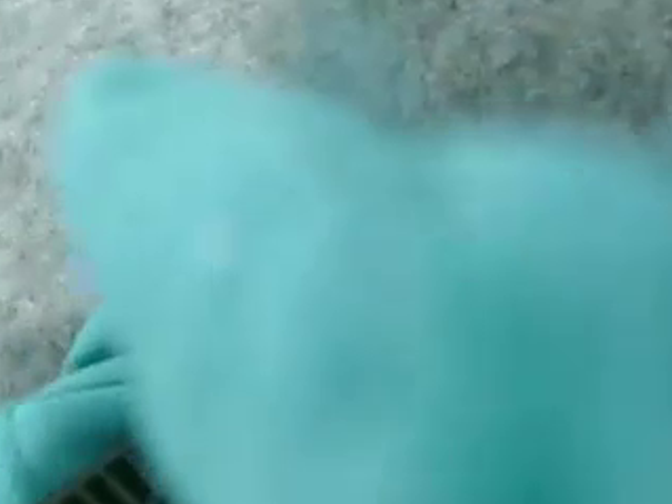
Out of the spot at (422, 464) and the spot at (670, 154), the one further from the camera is the spot at (670, 154).
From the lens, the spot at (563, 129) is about 5.2 inches away.
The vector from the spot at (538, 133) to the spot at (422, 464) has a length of 2.0 inches.
